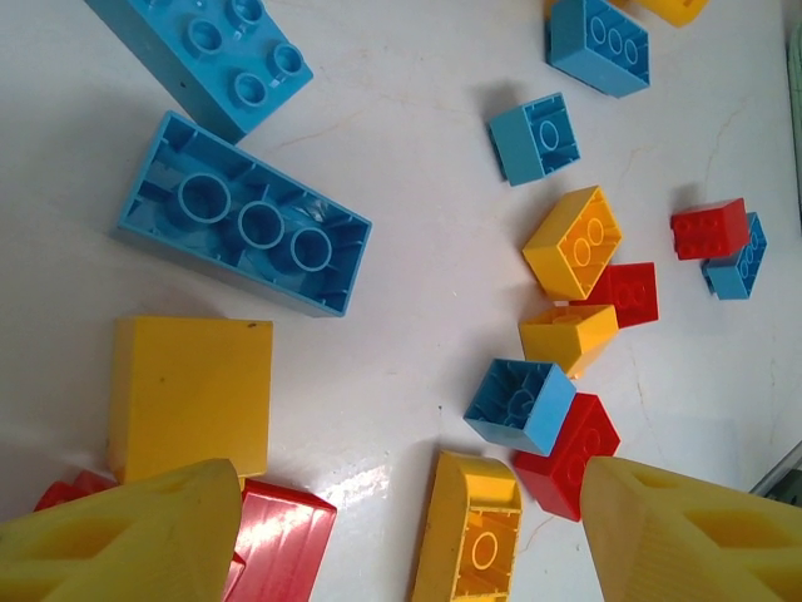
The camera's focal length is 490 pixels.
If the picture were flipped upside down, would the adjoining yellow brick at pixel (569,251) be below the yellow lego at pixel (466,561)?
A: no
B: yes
B
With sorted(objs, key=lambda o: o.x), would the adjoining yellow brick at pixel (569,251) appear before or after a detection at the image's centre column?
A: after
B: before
A
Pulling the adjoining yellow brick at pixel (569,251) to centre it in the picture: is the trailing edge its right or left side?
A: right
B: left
A
